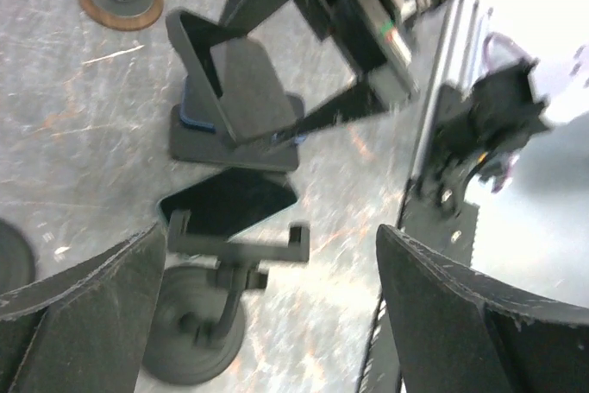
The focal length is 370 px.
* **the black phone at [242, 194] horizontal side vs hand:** left
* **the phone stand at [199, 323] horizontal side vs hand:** left
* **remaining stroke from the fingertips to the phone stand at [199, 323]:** 4.4 cm
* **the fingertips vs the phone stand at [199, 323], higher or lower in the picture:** higher
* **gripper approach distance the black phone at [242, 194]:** 17.4 cm
